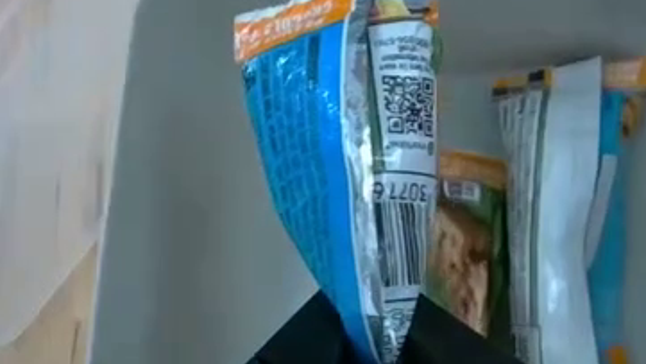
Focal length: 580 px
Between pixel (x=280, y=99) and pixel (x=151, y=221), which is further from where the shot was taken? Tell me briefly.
That would be pixel (x=151, y=221).
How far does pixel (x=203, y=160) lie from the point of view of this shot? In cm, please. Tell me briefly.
16.4 centimeters.
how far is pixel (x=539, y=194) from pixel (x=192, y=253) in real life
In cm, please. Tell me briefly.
approx 9.6 centimeters
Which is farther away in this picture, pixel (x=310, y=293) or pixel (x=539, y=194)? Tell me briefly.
Pixel (x=310, y=293).
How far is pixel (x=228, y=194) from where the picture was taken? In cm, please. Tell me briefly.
Roughly 17.6 centimeters from the viewpoint.
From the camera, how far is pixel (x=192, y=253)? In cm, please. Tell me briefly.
Approximately 15.9 centimeters.
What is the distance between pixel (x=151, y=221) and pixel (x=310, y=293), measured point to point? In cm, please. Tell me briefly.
6.7 centimeters or so.
